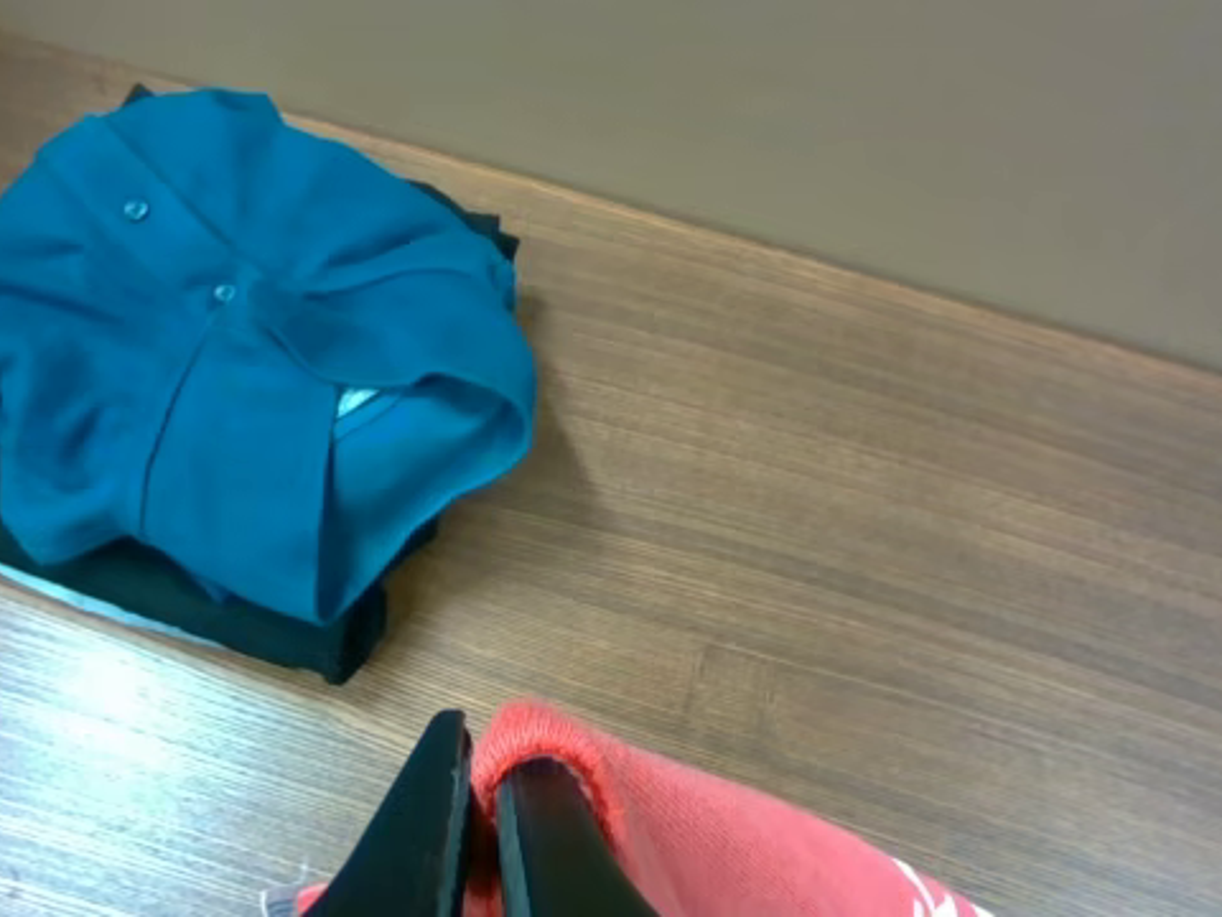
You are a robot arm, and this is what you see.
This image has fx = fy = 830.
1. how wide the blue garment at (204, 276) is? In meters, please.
Maybe 0.237 m.
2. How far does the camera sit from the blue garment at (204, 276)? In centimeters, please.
Around 38.0 cm.
